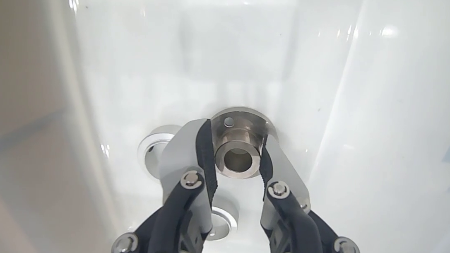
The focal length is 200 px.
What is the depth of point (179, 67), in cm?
12.8
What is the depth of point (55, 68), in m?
0.116
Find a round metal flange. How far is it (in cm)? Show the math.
Position in the image: (239, 129)
Edge pixels: (241, 107), (249, 177)
Size in the image = sqrt((249 - 241)^2 + (177 - 107)^2) = 70 px
Real size ≈ 4.7 cm
Depth = focal length * real size / size in the image = 200 * 4.7 / 70 = 13.4 cm
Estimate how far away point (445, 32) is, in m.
0.106
